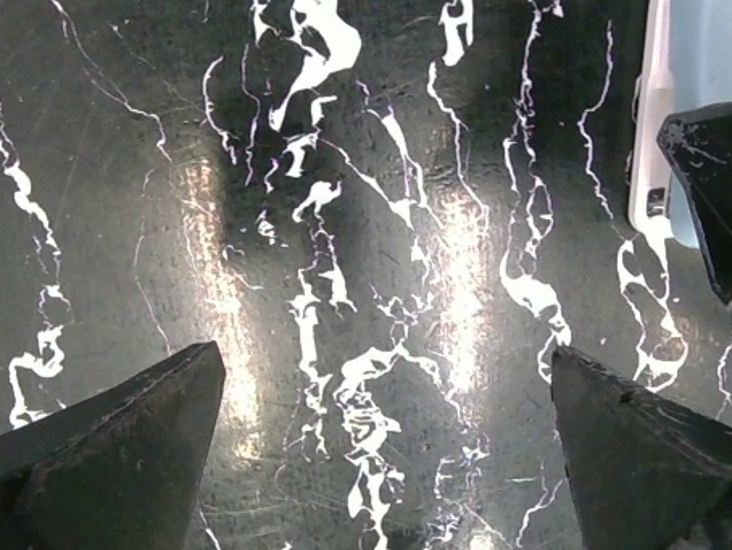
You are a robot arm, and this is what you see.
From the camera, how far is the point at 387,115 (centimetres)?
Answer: ~25.3 cm
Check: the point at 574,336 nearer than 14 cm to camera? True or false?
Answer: False
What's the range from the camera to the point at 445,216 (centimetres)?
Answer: ~26.6 cm
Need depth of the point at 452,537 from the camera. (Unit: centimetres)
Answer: ~30.7 cm
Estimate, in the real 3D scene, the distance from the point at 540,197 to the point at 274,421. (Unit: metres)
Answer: ~0.153 m
